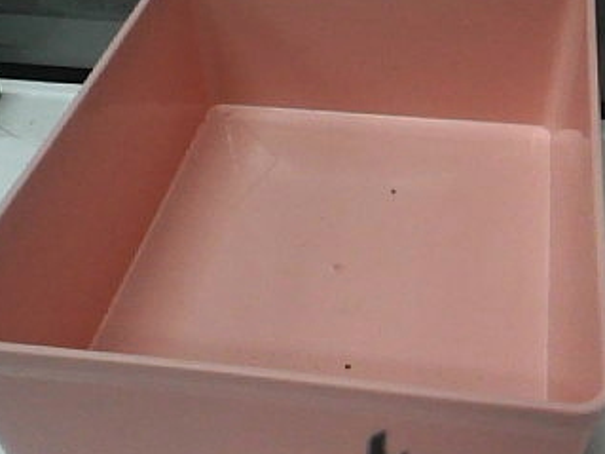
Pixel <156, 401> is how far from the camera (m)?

0.32 metres

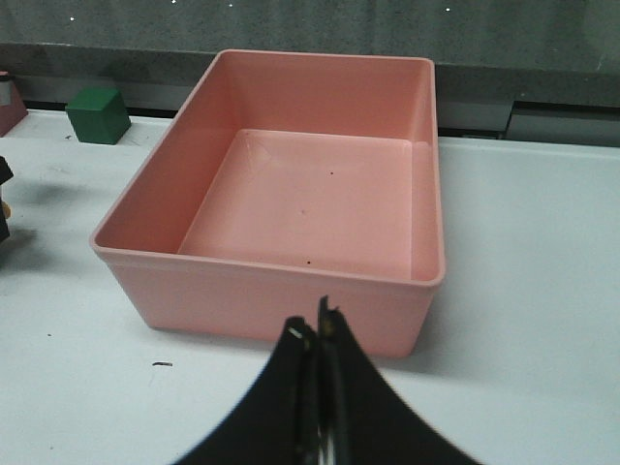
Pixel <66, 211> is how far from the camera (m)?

0.51 metres

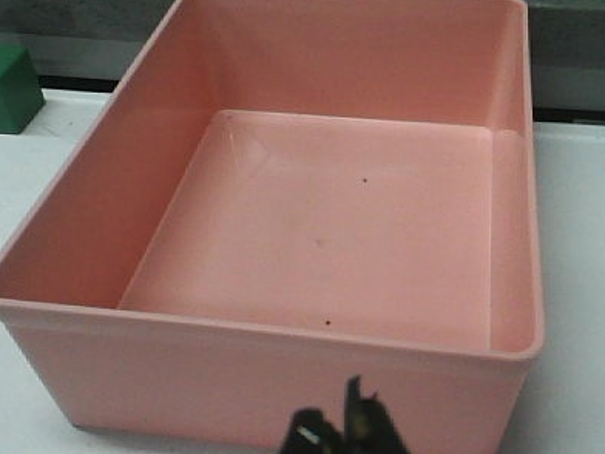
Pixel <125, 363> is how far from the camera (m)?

0.34 metres

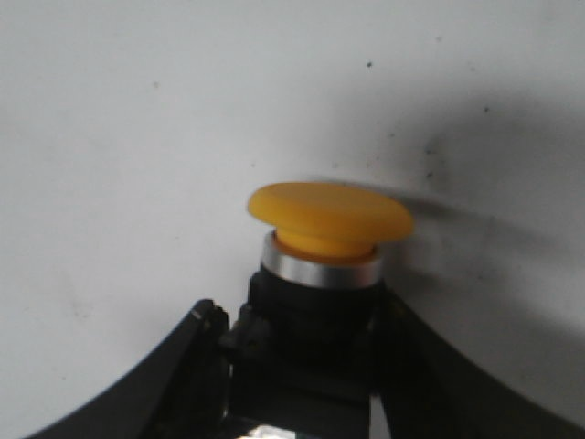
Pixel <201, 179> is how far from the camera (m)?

0.15 metres

